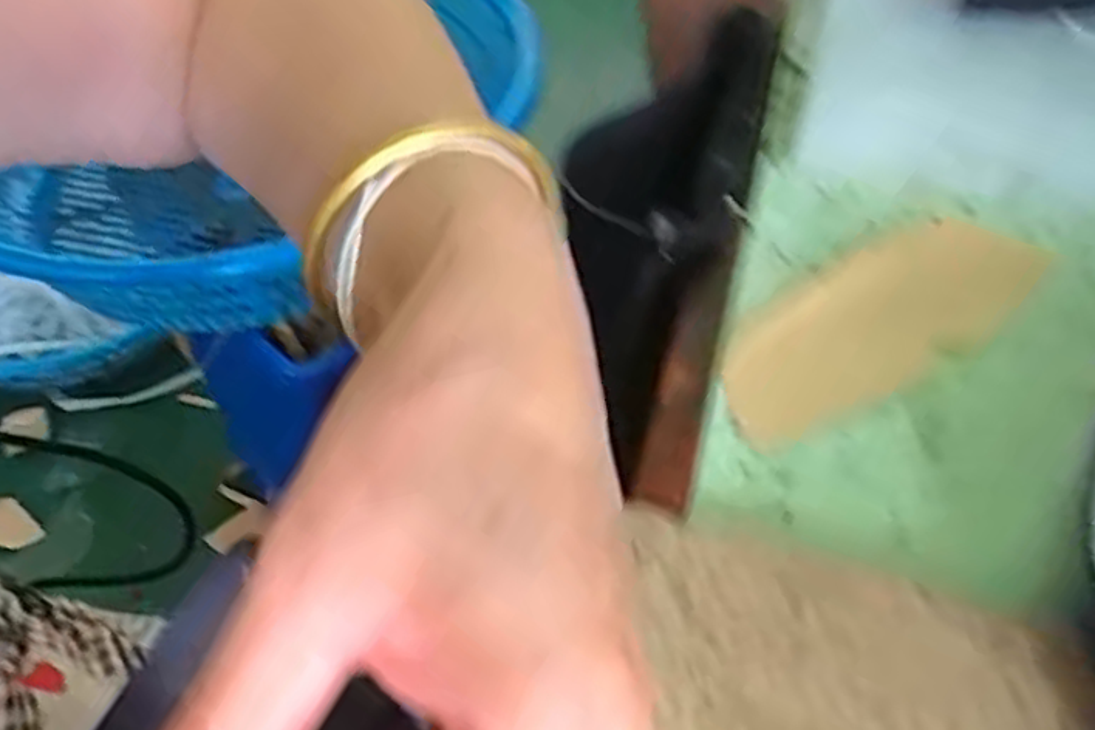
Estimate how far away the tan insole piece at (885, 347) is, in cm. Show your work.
Endpoints: (736, 425), (1047, 251)
Real size ≈ 13.8 cm
Size in pixels = √((1047 − 736)² + (425 − 251)²) = 356 px
Focal length ≈ 940 px
Depth = focal length × real size ÷ size in pixels = 940 × 13.8 ÷ 356 = 36.4 cm
